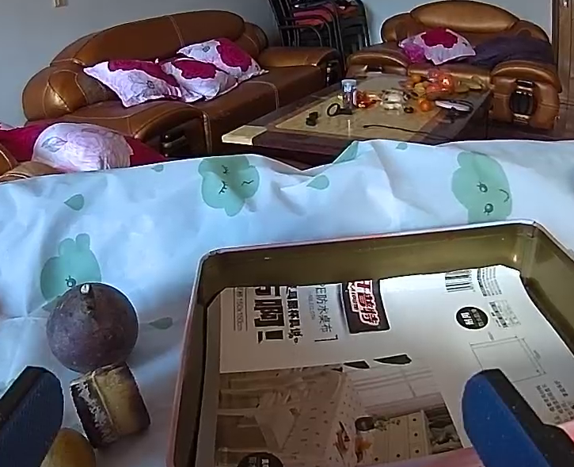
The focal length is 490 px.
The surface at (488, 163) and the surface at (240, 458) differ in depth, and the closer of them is the surface at (240, 458).
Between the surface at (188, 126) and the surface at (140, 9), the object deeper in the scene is the surface at (140, 9).
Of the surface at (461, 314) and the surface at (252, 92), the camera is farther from the surface at (252, 92).
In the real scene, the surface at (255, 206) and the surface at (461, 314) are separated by 14 cm, point to point.
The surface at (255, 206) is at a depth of 30 cm.
